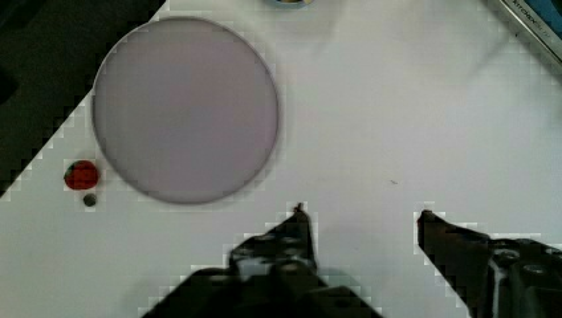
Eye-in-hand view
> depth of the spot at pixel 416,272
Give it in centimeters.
53.2 centimeters
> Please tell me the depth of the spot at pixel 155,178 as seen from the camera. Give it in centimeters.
52.1 centimeters
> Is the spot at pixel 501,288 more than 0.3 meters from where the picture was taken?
no
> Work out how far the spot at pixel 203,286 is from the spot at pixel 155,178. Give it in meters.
0.447 meters
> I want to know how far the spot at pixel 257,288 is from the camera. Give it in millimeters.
107 millimeters
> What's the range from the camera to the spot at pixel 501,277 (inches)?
4.7 inches
